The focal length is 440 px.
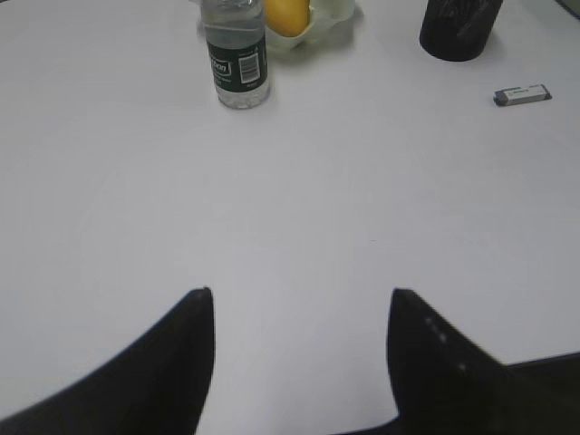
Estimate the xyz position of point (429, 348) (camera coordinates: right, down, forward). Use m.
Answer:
(0.027, 0.029, 0.088)

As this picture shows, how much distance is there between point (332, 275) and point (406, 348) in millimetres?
254

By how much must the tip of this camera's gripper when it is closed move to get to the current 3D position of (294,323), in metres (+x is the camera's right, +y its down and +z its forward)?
(-0.001, 0.057, 0.211)

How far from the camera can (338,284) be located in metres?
0.351

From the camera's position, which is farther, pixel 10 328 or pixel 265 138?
pixel 265 138

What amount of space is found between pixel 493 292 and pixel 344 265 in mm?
116

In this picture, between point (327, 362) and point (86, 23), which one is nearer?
point (327, 362)

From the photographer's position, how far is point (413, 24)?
56.9cm

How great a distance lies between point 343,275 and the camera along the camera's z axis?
356mm

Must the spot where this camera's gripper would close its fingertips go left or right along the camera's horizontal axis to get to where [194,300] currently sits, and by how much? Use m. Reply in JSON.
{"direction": "left", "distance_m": 0.026}

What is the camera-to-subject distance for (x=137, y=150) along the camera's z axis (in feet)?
1.418

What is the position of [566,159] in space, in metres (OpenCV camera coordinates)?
(0.265, -0.043, 0.435)

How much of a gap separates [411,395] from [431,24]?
1.631 ft

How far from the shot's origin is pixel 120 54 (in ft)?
1.708

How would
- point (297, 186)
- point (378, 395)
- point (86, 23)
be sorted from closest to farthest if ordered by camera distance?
point (378, 395), point (297, 186), point (86, 23)

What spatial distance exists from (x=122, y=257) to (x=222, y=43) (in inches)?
8.17

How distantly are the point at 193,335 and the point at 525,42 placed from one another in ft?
1.944

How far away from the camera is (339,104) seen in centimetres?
47.7

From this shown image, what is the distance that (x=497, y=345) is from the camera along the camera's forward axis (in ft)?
1.064

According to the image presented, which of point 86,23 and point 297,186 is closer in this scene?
point 297,186

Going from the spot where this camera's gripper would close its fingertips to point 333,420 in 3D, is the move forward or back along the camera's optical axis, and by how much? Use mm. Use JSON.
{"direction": "forward", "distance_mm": 172}

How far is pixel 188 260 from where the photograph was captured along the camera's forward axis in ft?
1.186

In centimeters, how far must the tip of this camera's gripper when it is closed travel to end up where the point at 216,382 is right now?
21.3

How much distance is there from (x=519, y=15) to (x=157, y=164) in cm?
50.1

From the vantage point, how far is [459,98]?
1.595 ft

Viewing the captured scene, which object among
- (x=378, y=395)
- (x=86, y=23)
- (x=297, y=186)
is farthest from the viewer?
(x=86, y=23)

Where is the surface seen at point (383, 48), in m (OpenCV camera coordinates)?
(0.109, -0.186, 0.537)
